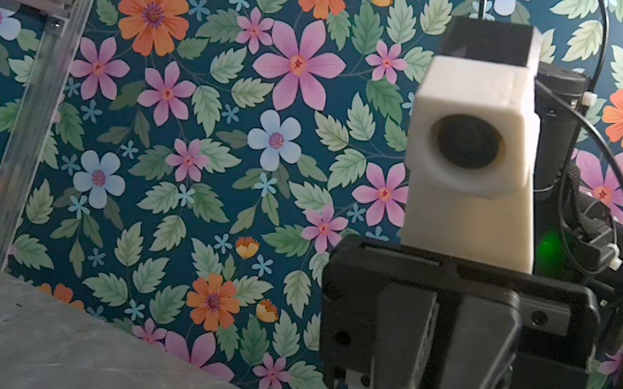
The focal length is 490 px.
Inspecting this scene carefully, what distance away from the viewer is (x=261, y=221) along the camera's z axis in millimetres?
823

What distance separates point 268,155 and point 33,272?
0.440 metres

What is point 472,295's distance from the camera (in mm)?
165

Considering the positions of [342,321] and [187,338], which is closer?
[342,321]

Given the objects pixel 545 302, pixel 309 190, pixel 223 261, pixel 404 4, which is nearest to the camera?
pixel 545 302

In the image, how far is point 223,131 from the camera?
32.42 inches

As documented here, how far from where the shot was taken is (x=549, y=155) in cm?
22.7

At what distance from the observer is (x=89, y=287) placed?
0.912 metres

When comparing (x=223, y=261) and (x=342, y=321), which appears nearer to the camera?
(x=342, y=321)

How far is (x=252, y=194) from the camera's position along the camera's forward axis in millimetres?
822

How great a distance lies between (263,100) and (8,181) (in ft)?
1.408

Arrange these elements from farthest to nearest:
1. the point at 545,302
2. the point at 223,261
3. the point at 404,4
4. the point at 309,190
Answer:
the point at 223,261
the point at 309,190
the point at 404,4
the point at 545,302

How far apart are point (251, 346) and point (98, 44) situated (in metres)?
0.517

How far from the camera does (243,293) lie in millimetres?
842

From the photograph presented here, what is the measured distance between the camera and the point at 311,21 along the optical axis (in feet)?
2.496

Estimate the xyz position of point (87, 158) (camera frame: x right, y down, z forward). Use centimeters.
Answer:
(-35.1, -5.9, 89.3)

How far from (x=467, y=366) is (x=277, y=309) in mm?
700

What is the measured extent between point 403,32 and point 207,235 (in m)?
0.434

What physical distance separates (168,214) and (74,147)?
0.610ft

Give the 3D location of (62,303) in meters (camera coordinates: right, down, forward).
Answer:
(-0.361, 0.151, 0.844)

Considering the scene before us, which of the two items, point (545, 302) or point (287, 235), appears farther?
point (287, 235)

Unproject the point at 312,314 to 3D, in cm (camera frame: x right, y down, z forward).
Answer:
(0.7, 17.9, 81.4)

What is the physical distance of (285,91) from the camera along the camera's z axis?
786mm
